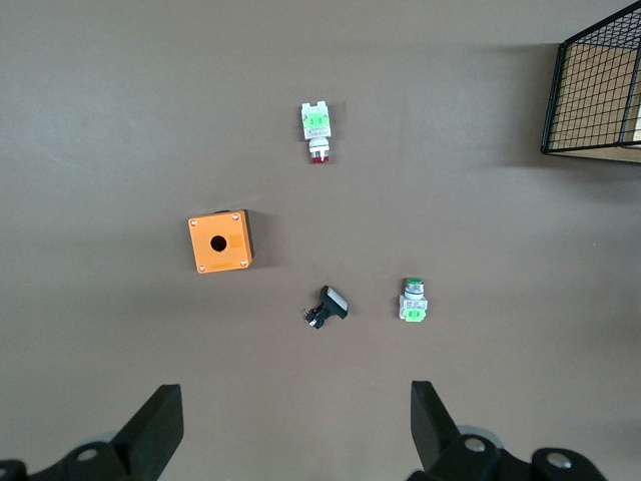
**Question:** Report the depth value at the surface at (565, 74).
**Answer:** 55.3 centimetres.

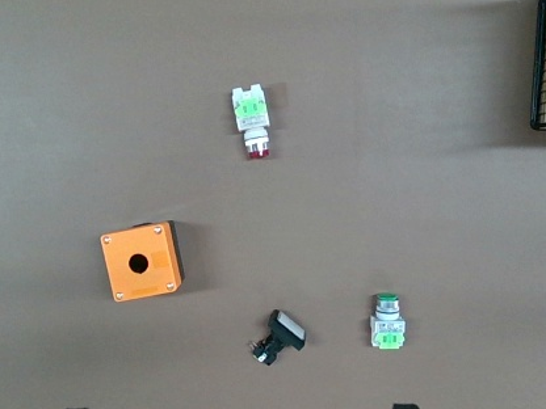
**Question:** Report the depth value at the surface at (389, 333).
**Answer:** 60.5 centimetres.

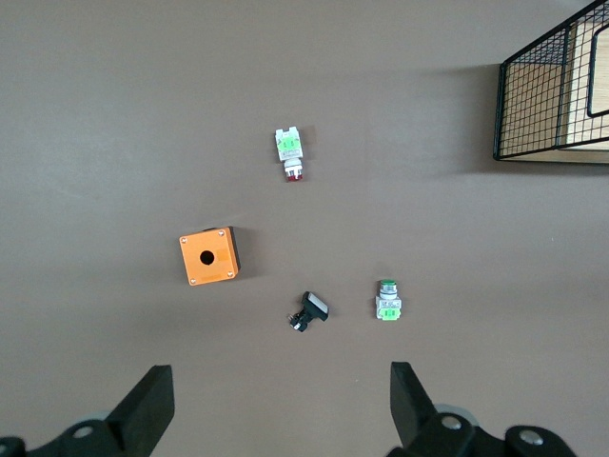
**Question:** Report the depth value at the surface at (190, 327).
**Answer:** 63.3 centimetres.

